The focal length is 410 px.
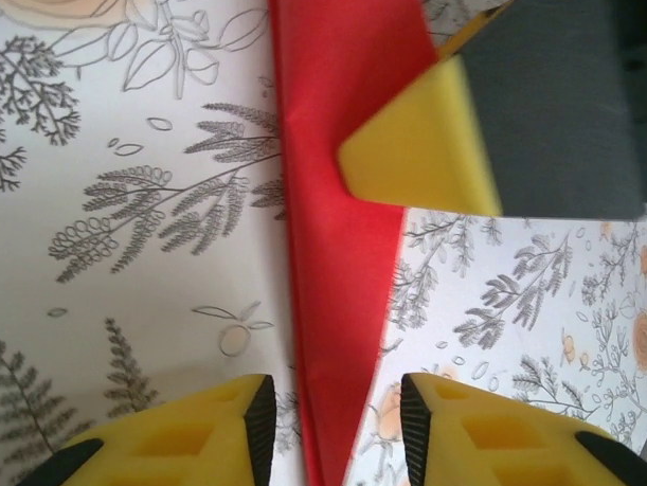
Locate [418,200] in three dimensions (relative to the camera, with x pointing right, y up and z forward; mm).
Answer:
(23, 10, 98)

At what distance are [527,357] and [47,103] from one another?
0.20 meters

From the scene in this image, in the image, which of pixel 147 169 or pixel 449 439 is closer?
pixel 449 439

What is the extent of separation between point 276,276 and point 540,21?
8.7 centimetres

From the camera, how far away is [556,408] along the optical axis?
0.663 ft

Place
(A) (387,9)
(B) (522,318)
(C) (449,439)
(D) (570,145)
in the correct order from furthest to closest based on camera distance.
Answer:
(B) (522,318) → (A) (387,9) → (D) (570,145) → (C) (449,439)

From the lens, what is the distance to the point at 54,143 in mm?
90

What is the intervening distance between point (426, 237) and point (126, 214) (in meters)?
0.10

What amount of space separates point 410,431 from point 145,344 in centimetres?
6.4

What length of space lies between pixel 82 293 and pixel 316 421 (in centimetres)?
7.0

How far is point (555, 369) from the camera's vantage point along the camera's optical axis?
8.03 inches

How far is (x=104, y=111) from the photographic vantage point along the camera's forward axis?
0.10m

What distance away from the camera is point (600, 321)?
237mm

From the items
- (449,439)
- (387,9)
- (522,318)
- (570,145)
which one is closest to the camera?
(449,439)

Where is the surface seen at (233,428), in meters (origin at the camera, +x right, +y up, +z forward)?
(-0.015, -0.030, 0.068)

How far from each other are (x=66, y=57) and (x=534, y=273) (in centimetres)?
20.0

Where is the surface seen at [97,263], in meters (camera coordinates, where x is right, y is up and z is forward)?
(-0.051, -0.004, 0.093)

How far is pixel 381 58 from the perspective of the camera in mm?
111

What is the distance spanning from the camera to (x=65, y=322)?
8.9 centimetres

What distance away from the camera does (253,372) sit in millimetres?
112

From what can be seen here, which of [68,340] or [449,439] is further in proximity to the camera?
[68,340]

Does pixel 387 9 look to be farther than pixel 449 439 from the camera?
Yes

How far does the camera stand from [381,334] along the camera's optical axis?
116 mm
